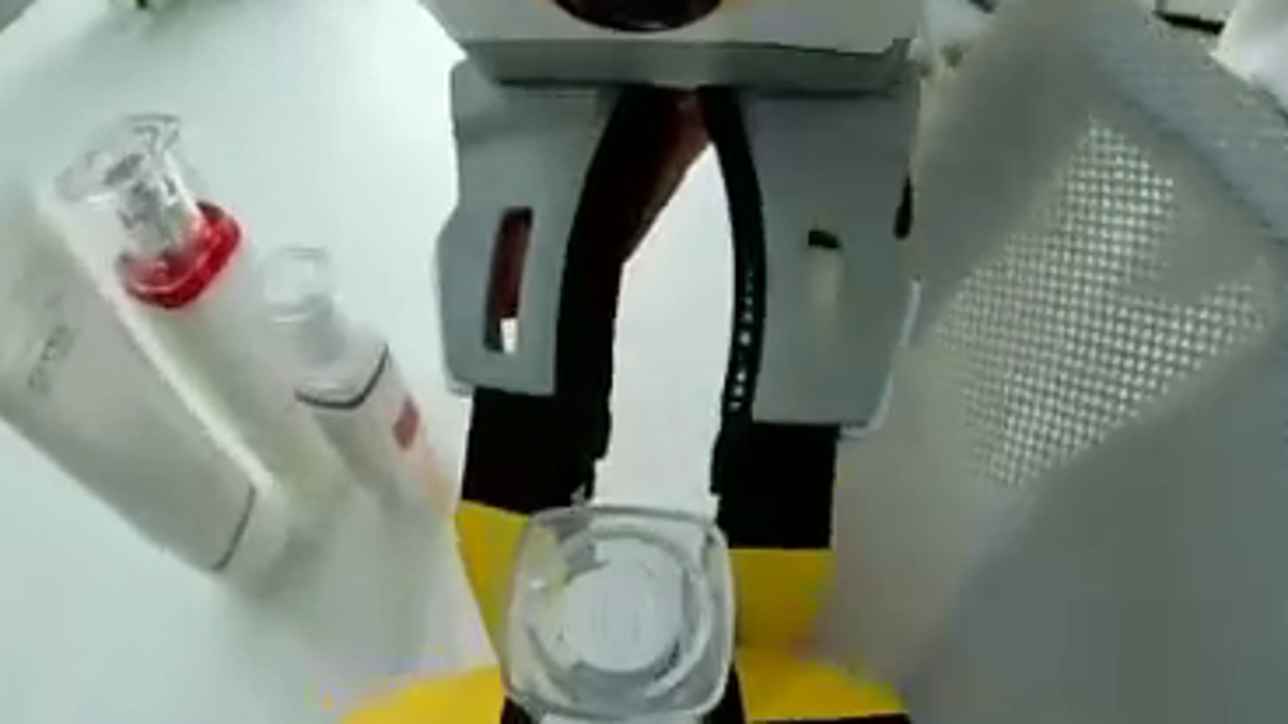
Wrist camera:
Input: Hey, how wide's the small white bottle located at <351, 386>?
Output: around 1.2 inches
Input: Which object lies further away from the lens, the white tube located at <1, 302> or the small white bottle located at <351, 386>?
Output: the small white bottle
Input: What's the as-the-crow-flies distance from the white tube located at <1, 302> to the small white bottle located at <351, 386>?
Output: around 4.3 inches
